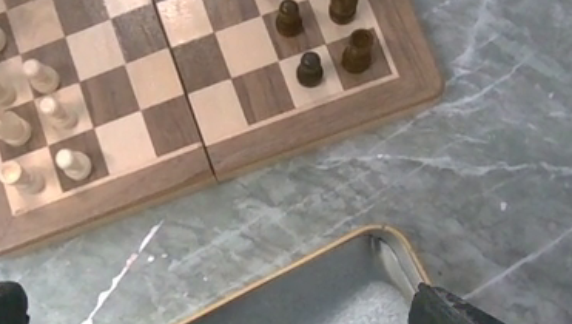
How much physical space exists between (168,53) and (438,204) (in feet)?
0.61

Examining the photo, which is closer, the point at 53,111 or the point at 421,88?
the point at 53,111

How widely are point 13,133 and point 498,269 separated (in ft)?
0.98

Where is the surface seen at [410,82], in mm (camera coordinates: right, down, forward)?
(72, -46, 401)

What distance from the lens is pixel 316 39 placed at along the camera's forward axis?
1.333 ft

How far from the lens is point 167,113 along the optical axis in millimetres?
397

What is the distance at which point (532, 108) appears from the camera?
1.385 feet

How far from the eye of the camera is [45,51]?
16.01 inches

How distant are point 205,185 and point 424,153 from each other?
0.443ft

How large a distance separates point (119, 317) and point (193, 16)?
0.617 feet

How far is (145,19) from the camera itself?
1.344ft

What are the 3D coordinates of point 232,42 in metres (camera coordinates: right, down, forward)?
(-0.033, -0.071, 0.406)

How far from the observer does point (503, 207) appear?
0.41 meters

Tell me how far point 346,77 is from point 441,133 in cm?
7.0

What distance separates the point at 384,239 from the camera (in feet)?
1.29

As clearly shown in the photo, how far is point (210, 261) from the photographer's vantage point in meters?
0.40

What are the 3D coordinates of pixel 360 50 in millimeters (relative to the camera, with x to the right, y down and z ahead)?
(40, -61, 381)

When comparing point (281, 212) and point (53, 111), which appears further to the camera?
point (281, 212)

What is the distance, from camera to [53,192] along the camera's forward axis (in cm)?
38.9

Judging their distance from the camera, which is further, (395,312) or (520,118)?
(520,118)

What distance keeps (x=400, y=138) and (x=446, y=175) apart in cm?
3.6
